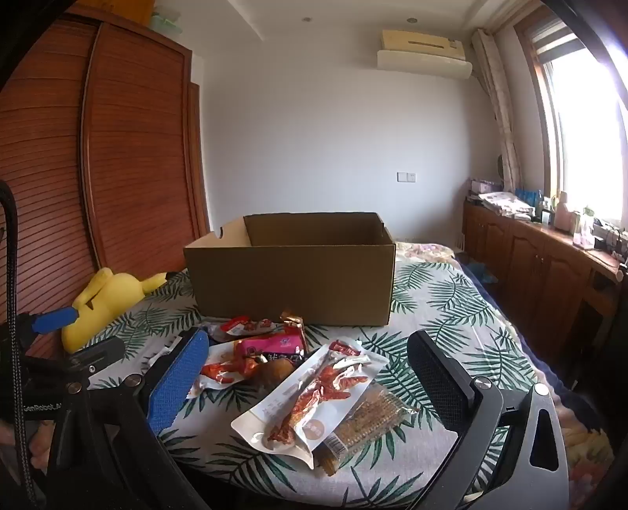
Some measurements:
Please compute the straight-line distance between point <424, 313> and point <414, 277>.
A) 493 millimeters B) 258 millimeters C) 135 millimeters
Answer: C
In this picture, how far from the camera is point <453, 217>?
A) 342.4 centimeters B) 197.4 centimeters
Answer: B
